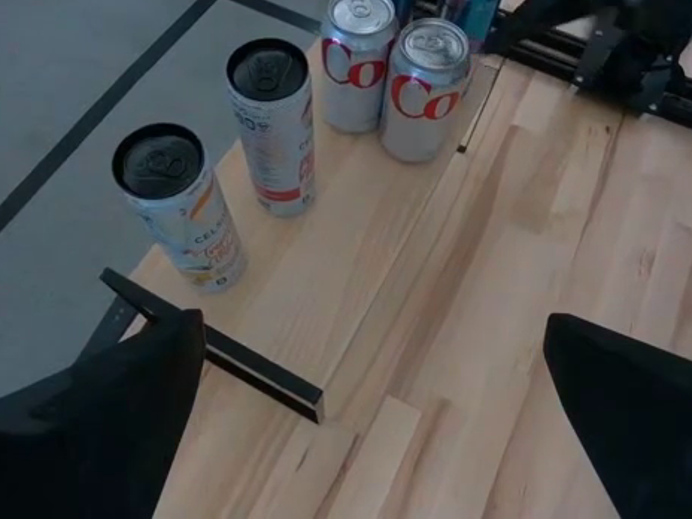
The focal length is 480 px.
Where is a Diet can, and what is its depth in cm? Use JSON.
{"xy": [428, 64], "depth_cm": 36.9}
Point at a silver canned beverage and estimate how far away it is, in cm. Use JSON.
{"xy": [360, 26], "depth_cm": 37.9}
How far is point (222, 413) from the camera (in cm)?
51.4
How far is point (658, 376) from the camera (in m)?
0.075
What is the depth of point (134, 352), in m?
0.082
